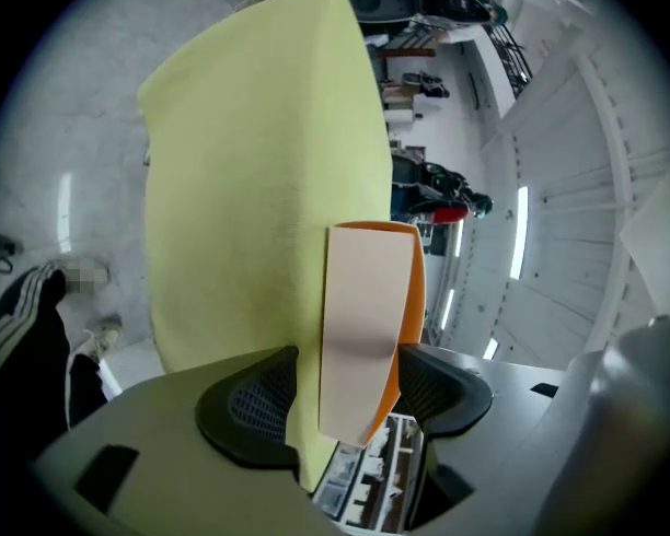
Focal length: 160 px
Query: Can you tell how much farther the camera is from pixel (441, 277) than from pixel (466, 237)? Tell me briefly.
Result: by 1.45 meters
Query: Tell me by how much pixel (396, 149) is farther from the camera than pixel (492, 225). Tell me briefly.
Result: Around 0.57 meters, I think.
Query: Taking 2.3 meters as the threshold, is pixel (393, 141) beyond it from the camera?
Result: Yes.
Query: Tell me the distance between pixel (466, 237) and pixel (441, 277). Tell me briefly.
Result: Roughly 1.90 meters.
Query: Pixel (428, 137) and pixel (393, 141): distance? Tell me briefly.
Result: Best guess: 0.94 meters.
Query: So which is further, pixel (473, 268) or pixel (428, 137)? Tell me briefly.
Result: Pixel (473, 268) is more distant.
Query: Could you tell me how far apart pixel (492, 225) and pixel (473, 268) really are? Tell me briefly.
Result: Roughly 1.28 meters.
